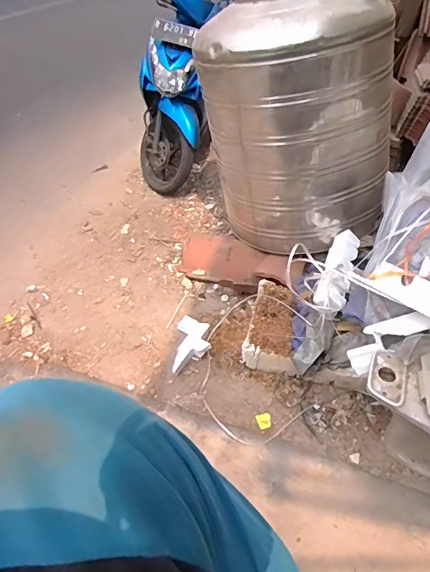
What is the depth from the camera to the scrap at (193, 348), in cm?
179.5
